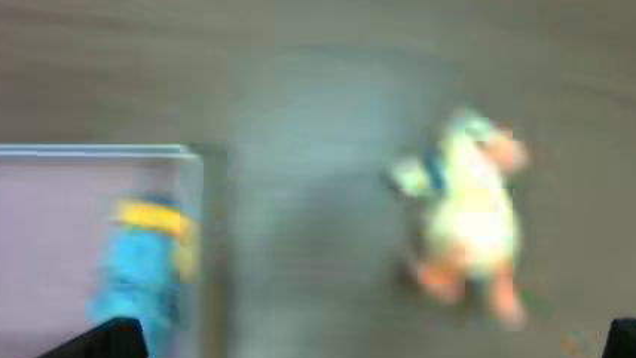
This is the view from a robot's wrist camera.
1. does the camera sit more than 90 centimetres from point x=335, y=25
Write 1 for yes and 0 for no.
0
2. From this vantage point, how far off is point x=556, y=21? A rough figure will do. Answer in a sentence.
It's about 40 centimetres away.
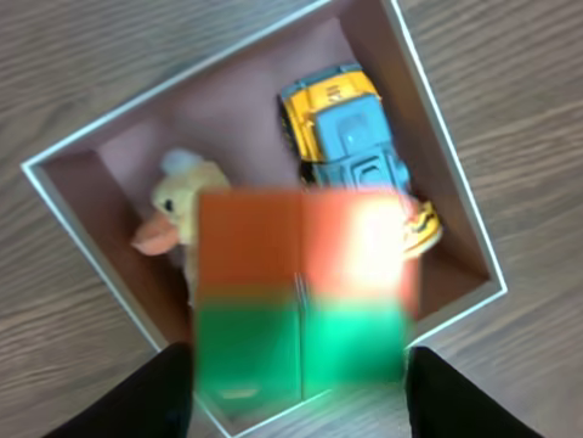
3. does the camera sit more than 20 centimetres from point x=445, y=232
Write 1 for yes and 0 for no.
1
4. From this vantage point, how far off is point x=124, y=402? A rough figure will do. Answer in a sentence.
It's about 6 centimetres away.
